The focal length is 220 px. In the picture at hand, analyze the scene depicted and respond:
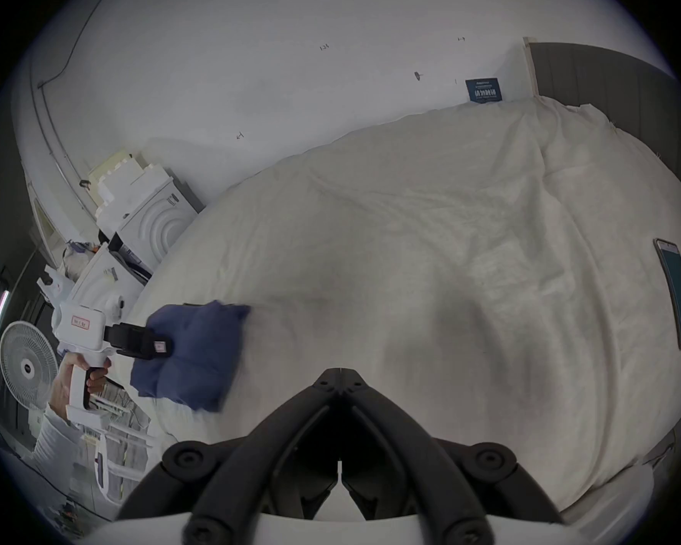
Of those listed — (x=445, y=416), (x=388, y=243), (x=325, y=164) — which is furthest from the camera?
(x=325, y=164)

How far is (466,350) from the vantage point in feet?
0.525

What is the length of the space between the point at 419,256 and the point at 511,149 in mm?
330

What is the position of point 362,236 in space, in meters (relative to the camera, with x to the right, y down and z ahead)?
(0.032, -0.052, 0.311)

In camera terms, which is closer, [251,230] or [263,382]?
[263,382]

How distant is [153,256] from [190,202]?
51.0 cm

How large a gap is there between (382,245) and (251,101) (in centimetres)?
115.7

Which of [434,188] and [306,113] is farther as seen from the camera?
[306,113]

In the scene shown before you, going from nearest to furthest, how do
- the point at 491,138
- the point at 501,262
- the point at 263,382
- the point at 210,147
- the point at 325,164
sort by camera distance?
the point at 501,262, the point at 263,382, the point at 491,138, the point at 325,164, the point at 210,147

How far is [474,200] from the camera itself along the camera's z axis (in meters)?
0.257

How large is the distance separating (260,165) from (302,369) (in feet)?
4.132

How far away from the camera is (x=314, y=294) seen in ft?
0.912

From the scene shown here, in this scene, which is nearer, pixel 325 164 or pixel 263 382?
pixel 263 382

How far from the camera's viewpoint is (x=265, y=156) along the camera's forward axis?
1.096 meters

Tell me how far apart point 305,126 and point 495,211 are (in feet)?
3.441

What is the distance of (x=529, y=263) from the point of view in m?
0.172

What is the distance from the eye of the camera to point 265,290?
1.073ft

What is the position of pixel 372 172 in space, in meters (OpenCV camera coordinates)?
(0.070, -0.218, 0.439)

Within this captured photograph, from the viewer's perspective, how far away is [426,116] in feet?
2.213

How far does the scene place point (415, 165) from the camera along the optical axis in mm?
386

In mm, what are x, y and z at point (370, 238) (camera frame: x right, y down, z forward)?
(42, -47, 300)

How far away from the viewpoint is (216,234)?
0.646 m

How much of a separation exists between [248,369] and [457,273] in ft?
0.895
